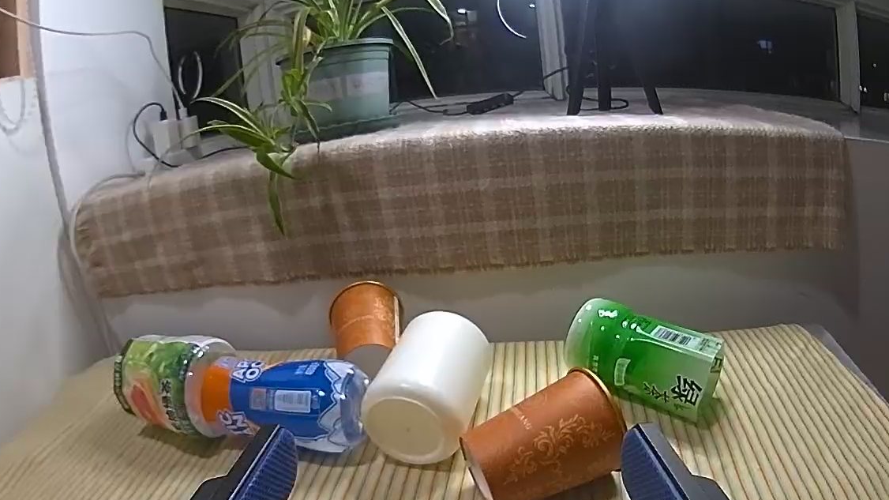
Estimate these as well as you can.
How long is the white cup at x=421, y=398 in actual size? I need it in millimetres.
114 millimetres
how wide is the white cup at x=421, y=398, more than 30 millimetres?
yes
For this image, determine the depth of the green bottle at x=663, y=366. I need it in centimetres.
32.3 centimetres
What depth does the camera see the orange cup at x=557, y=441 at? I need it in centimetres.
26.0 centimetres
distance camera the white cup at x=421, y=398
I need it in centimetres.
29.6 centimetres
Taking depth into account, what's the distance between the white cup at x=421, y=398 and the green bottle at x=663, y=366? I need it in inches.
6.8 inches
